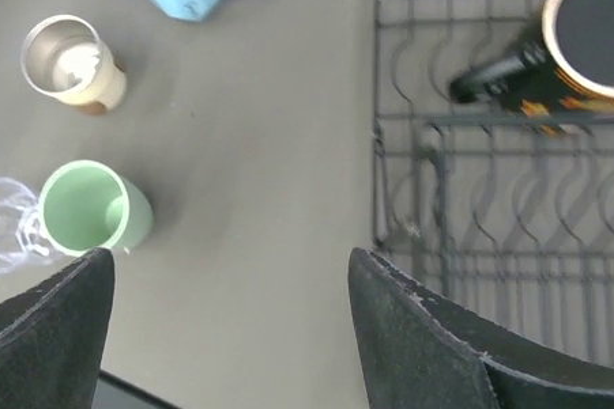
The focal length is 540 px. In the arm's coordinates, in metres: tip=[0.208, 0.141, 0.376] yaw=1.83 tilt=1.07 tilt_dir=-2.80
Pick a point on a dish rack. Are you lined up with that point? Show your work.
Dish rack: at (547, 234)
Going straight down, the gripper lands at: (290, 281)
Gap right in the image: about 0.225 m
Gap up in the image: about 0.041 m
Image right, in the arm's axes = (cos(yaw), sin(yaw)) = (cos(1.83), sin(1.83)) = (-0.256, 0.967)
Image up, in the arm's axes = (-sin(yaw), cos(yaw)) = (-0.967, -0.256)
Move = gap right * image right + gap up * image up = 0.225 * (-0.256, 0.967) + 0.041 * (-0.967, -0.256) = (-0.097, 0.207) m
Target = tip + move = (0.208, 0.141) + (-0.097, 0.207) = (0.111, 0.348) m
Length of the move = sqrt((-0.097)^2 + 0.207^2) = 0.229 m
Lined up (within 0.02 m)? 0.229 >= 0.02, so no
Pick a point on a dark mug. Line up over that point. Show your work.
Dark mug: at (599, 50)
Going straight down, the gripper lands at: (290, 281)
Gap right in the image: about 0.221 m
Gap up in the image: about 0.155 m
Image right, in the arm's axes = (cos(yaw), sin(yaw)) = (cos(1.83), sin(1.83)) = (-0.256, 0.967)
Image up, in the arm's axes = (-sin(yaw), cos(yaw)) = (-0.967, -0.256)
Move = gap right * image right + gap up * image up = 0.221 * (-0.256, 0.967) + 0.155 * (-0.967, -0.256) = (-0.206, 0.174) m
Target = tip + move = (0.208, 0.141) + (-0.206, 0.174) = (0.002, 0.315) m
Length of the move = sqrt((-0.206)^2 + 0.174^2) = 0.270 m
Lined up to begin with (within 0.02 m)? 0.270 >= 0.02, so no
